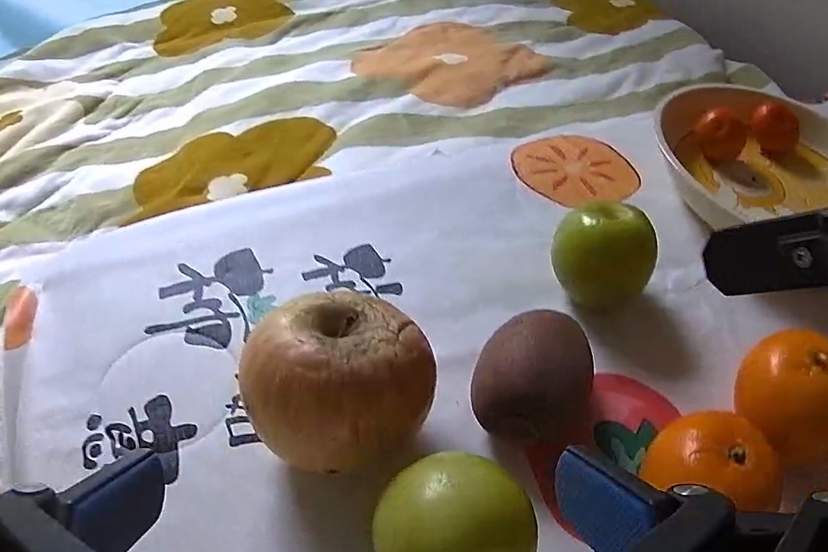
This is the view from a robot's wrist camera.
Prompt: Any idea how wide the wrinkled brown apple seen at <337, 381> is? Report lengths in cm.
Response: approximately 7.2 centimetres

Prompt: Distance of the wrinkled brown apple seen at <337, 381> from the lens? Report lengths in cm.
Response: approximately 21.1 centimetres

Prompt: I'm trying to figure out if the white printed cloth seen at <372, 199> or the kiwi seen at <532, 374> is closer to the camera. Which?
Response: the kiwi

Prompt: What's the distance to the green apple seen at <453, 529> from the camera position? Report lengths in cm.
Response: approximately 18.8 centimetres

